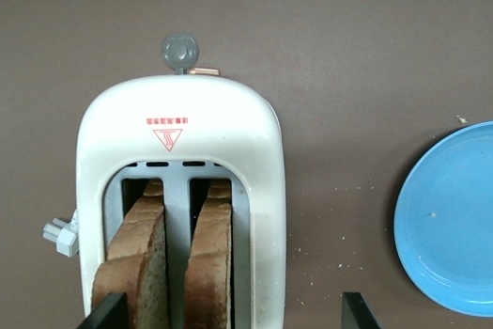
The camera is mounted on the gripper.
Is the blue plate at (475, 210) left or right of the gripper, and by how much in centimeters? Digits only. Use signs: + is right.
Answer: +23.3
How far ahead, along the approach direction, is the blue plate from the gripper fingers in centimeters? Digits only.
Answer: 20.8
